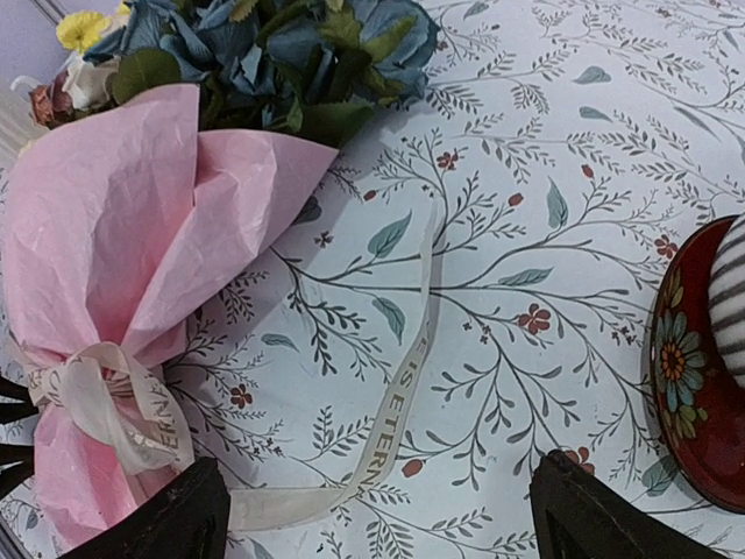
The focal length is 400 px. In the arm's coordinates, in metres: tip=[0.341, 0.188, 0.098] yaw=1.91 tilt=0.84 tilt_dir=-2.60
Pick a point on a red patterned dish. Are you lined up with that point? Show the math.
Red patterned dish: at (699, 373)
Spot straight below the gripper: (422, 453)
Gap right in the image ≈ 0.144 m
Gap up in the image ≈ 0.020 m
Image right, in the arm's axes = (cos(yaw), sin(yaw)) = (cos(1.91), sin(1.91)) = (-0.333, 0.943)
Image up, in the arm's axes = (-sin(yaw), cos(yaw)) = (-0.943, -0.333)
Move = gap right * image right + gap up * image up = 0.144 * (-0.333, 0.943) + 0.020 * (-0.943, -0.333) = (-0.067, 0.129) m
Target = tip + move = (0.341, 0.188) + (-0.067, 0.129) = (0.274, 0.317) m
Length of the move = sqrt((-0.067)^2 + 0.129^2) = 0.145 m
Lined up (within 0.02 m)? 0.145 >= 0.02, so no
